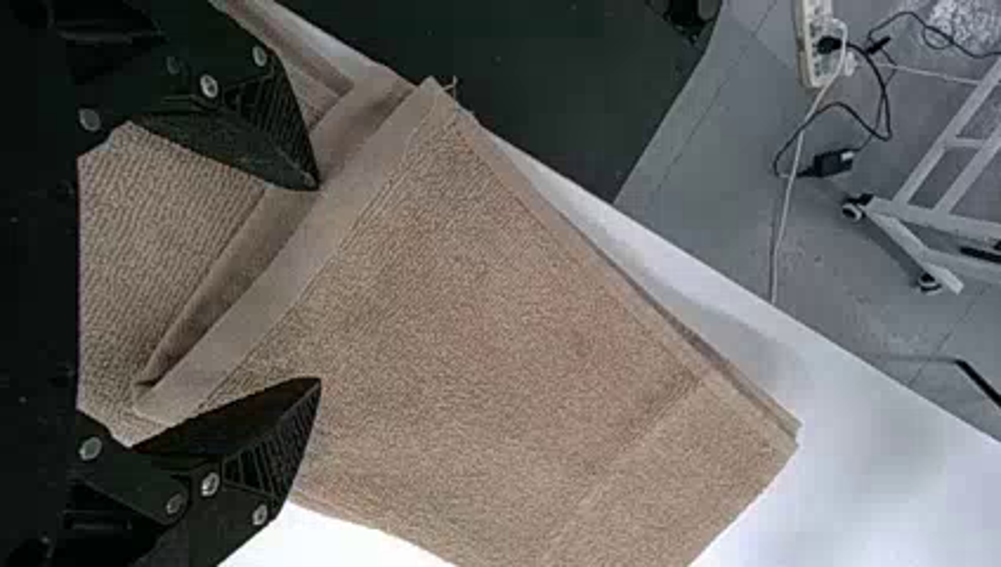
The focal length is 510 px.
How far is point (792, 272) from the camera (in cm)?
136.1
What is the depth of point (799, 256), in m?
1.349
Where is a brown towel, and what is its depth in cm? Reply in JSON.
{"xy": [539, 435], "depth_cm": 25.8}
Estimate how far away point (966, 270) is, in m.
1.302
